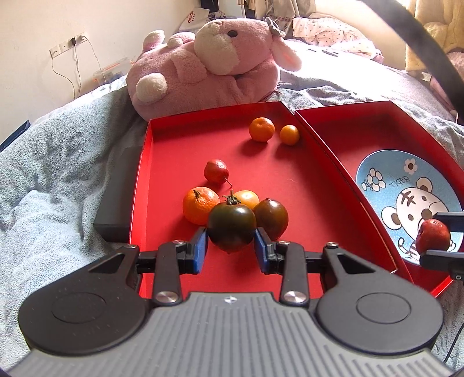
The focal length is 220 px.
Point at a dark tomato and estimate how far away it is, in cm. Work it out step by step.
Location: (271, 215)
Edges: (257, 204), (285, 230)
Span in pixels = √((285 - 257)² + (230 - 204)²) = 38 px
Physical span ≈ 3.7 cm
Depth = focal length × physical span / span in pixels = 220 × 3.7 / 38 = 21.4 cm
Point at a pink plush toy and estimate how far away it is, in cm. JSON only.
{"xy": [226, 65], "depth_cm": 39.2}
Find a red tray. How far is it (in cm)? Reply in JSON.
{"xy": [298, 176], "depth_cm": 27.9}
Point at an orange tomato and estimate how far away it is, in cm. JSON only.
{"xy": [289, 134], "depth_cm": 31.1}
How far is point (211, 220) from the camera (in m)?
0.148
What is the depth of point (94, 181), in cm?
35.5
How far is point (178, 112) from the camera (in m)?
0.405
